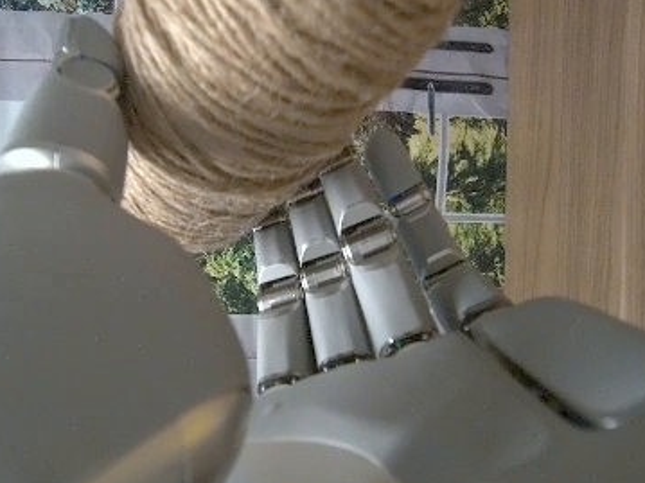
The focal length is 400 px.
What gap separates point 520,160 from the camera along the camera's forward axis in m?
0.509

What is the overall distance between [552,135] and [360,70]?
439 mm

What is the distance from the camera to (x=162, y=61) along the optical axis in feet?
0.278

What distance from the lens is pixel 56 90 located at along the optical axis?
0.077 m

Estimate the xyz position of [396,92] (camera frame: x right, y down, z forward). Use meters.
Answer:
(0.085, -0.165, 0.510)

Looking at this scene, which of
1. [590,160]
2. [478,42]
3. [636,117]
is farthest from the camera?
[478,42]

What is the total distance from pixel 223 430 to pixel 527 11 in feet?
1.906

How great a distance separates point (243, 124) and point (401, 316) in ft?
0.192

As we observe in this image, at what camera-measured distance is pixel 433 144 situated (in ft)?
1.699

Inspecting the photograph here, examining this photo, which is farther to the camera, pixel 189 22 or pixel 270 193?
pixel 270 193

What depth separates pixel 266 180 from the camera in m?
0.102

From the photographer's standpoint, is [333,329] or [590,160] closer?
[333,329]

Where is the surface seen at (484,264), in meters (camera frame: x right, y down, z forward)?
(0.198, 0.028, 0.531)

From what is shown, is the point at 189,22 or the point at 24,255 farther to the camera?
the point at 189,22

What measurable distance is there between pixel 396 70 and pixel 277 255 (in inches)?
2.54

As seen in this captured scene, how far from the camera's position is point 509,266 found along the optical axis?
0.524 meters

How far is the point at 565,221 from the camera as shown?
17.14 inches

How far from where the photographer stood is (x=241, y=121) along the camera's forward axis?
0.088 metres

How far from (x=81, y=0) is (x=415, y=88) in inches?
16.38

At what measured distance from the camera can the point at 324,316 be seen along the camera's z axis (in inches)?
4.61

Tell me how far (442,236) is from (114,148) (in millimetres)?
91

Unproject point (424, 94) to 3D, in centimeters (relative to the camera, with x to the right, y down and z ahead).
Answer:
(12.0, -16.4, 51.8)

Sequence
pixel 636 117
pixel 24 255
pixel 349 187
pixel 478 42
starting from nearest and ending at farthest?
1. pixel 24 255
2. pixel 349 187
3. pixel 636 117
4. pixel 478 42
